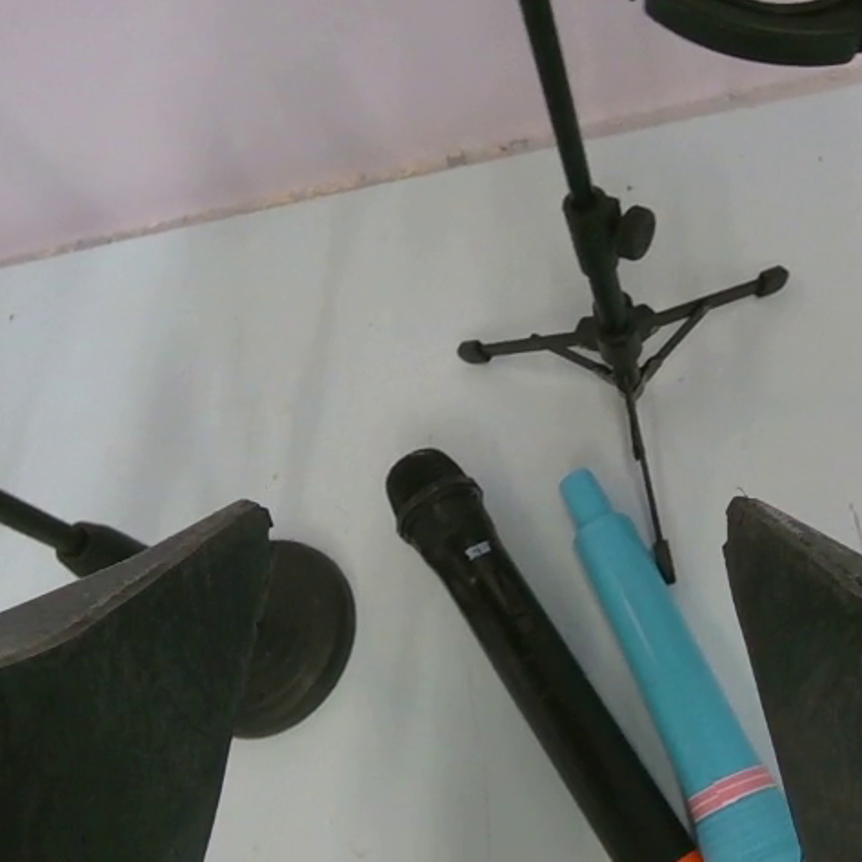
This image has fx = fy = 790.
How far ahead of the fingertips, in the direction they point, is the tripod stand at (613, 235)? 18.7cm
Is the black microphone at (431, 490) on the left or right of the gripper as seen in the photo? left
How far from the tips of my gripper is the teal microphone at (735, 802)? 22.3cm
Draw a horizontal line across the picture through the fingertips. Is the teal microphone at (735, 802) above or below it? below
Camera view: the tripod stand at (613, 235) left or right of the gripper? right
